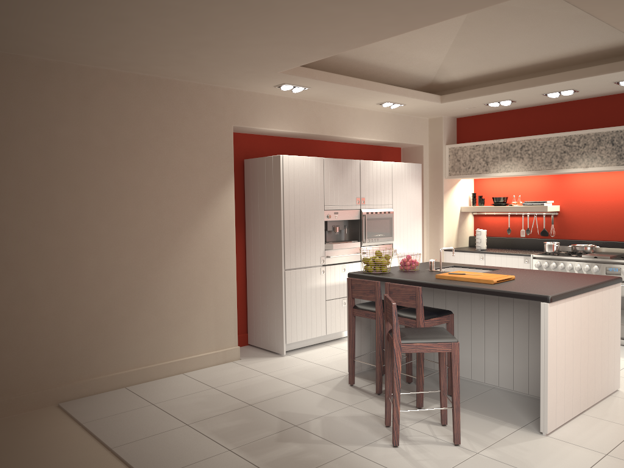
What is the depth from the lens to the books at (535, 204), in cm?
766.6
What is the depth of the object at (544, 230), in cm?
778.6
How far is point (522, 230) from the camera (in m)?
8.081
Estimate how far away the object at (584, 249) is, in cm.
711.5
